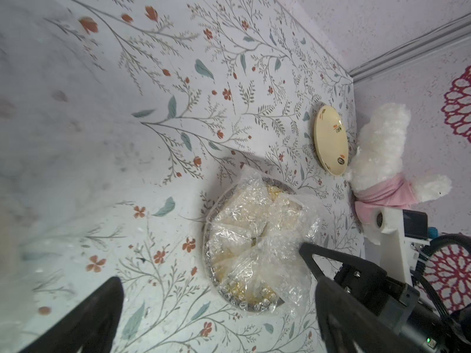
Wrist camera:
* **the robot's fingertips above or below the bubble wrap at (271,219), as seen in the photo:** below
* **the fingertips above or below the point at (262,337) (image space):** above
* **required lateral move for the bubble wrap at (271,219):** right
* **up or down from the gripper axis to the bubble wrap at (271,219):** down
